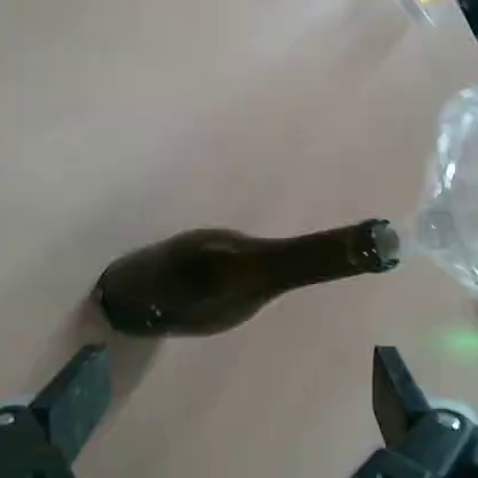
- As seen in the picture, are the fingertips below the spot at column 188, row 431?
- No
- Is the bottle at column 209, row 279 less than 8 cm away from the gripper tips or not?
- No
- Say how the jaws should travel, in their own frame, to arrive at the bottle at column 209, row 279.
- Left by 3.6 cm, down by 2.2 cm, forward by 16.1 cm
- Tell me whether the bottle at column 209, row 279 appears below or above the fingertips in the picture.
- Above
